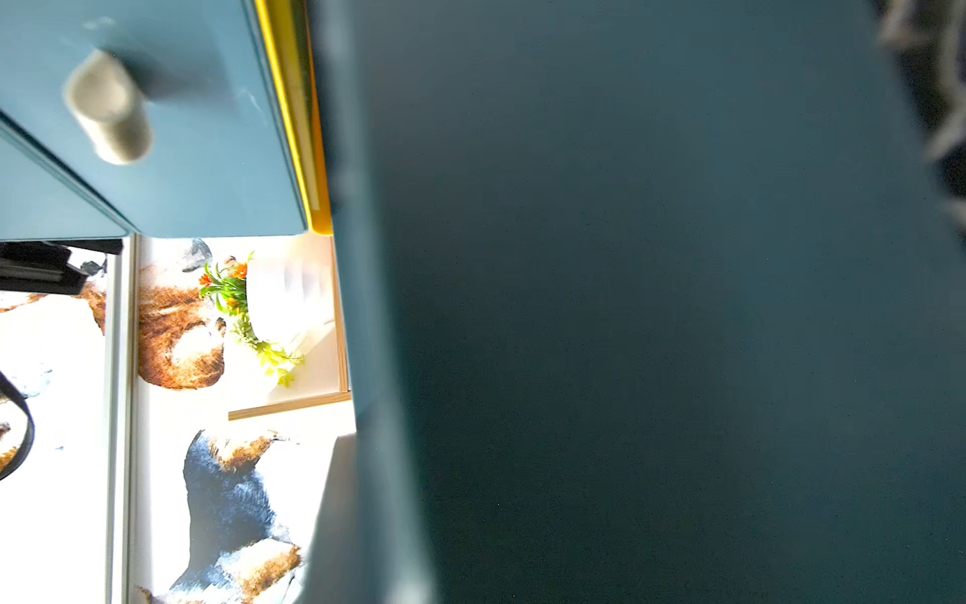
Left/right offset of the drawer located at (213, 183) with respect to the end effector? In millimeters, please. 100 left
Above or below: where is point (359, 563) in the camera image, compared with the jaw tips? below
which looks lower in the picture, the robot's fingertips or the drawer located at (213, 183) the robot's fingertips
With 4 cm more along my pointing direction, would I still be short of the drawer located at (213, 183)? yes
